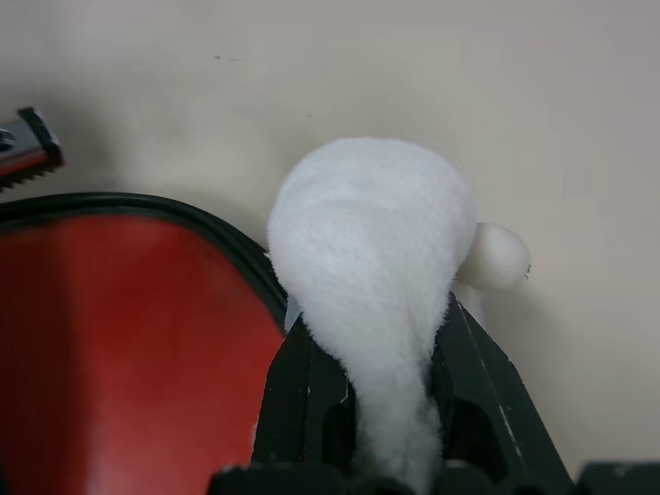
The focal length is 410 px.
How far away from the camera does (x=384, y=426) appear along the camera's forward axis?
0.061 meters

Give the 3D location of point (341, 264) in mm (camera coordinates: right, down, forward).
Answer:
(3, 3, 64)

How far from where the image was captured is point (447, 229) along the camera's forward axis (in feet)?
0.260

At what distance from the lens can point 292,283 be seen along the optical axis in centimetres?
7.0

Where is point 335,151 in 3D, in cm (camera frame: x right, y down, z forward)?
(0.2, -2.1, 8.7)

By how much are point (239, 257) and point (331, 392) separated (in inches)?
3.38

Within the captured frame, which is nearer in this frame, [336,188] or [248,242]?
[336,188]

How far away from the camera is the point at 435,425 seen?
0.063 m

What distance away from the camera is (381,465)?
0.199 feet

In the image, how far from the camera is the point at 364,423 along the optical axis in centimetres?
6.2

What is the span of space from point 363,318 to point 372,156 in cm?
3.7

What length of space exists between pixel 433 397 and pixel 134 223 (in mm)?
123

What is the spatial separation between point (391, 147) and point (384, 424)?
0.183 feet

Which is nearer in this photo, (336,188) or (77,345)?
(336,188)

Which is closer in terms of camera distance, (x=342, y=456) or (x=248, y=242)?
(x=342, y=456)

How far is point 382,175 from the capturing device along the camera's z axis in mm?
80

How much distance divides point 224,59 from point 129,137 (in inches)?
2.42

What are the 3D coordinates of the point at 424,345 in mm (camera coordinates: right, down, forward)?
(16, 16, 66)

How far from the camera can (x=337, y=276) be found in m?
0.064

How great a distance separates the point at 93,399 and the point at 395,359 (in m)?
0.110

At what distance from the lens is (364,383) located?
6.2 cm
